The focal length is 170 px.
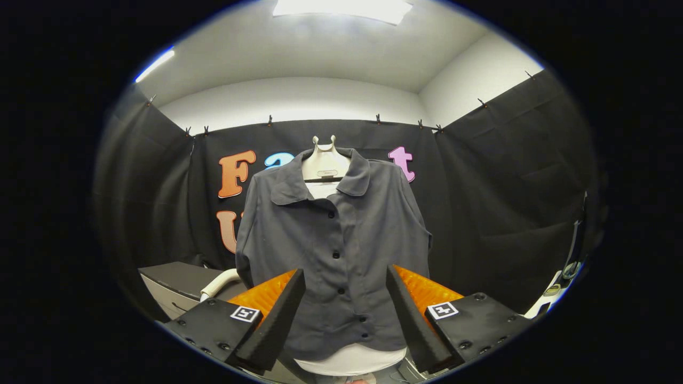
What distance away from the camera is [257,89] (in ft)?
4.321

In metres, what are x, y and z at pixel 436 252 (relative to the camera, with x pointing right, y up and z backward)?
(0.614, -0.412, -1.023)

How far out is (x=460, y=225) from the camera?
1.009m

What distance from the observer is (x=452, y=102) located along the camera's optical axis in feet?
4.343

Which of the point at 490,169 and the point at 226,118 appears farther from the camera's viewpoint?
the point at 226,118

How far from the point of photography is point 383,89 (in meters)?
1.675

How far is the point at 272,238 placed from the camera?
0.335m

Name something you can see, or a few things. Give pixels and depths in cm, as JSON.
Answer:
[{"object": "dark shirt", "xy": [333, 251], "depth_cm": 34.3}]

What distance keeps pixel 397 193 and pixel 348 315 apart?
13.52 inches

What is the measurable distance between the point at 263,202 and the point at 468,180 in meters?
1.205

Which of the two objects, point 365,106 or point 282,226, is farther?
point 365,106

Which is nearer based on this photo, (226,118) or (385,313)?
(385,313)

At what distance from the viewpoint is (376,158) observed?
111.2cm

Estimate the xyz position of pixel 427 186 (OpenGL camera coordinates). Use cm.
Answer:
(56.5, 10.0, -111.7)

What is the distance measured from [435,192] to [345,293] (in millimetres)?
1045

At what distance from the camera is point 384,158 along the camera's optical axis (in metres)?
1.118

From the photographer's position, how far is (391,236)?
0.373 metres

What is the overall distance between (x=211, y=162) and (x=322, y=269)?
1.235 meters
